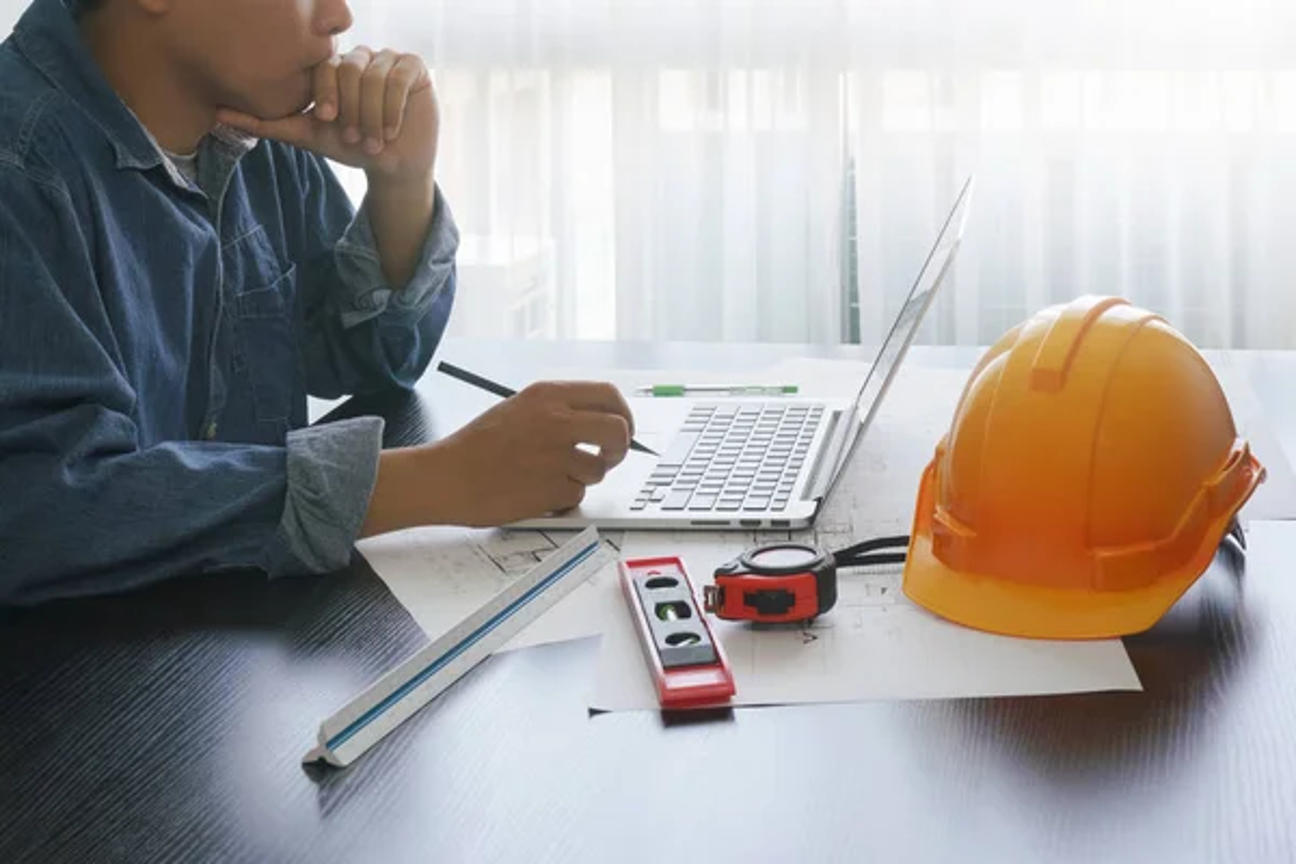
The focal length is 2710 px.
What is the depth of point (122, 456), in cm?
184.9
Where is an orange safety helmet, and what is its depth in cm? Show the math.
Position in the image: (1078, 478)
Opposite edges: (957, 621), (1191, 344)
Apparent size = √((1191 - 957)² + (621 - 344)²) = 363 px
Physical size ≈ 23.3 cm
Depth = focal length × physical size / apparent size = 2710 × 23.3 / 363 = 173.9 cm
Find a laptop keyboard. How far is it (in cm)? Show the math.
Position in the image: (733, 459)
Opposite edges: (631, 504), (821, 417)
Apparent size = √((821 - 631)² + (504 - 417)²) = 209 px
Physical size ≈ 16.1 cm
Depth = focal length × physical size / apparent size = 2710 × 16.1 / 209 = 208.8 cm
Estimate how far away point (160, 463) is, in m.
1.853
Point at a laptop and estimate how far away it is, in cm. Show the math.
Position in the image: (752, 441)
Opposite edges: (532, 528), (960, 243)
Apparent size = √((960 - 532)² + (528 - 243)²) = 514 px
Physical size ≈ 39.1 cm
Depth = focal length × physical size / apparent size = 2710 × 39.1 / 514 = 206.1 cm
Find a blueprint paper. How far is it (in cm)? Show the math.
Position in the image: (858, 618)
Opposite edges: (595, 588), (1122, 644)
Apparent size = √((1122 - 595)² + (644 - 588)²) = 530 px
Physical size ≈ 32.9 cm
Depth = focal length × physical size / apparent size = 2710 × 32.9 / 530 = 168.2 cm
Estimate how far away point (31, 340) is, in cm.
186.0
